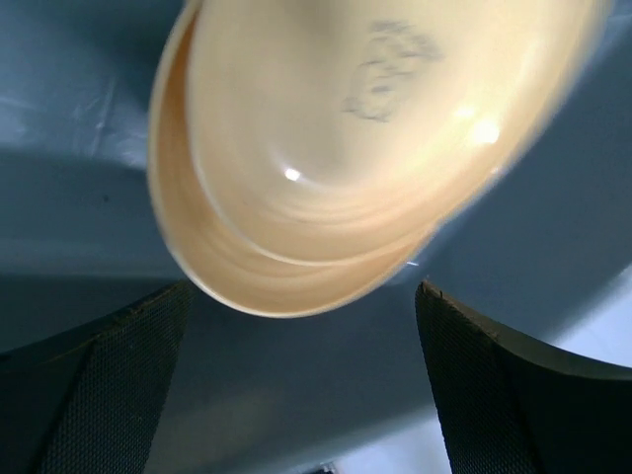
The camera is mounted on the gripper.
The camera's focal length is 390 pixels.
Query: Which way is the plastic bin located at (59,197) from the fingertips, left or right, and how far (inches)? Roughly is fine. Positive means left.
Result: +5
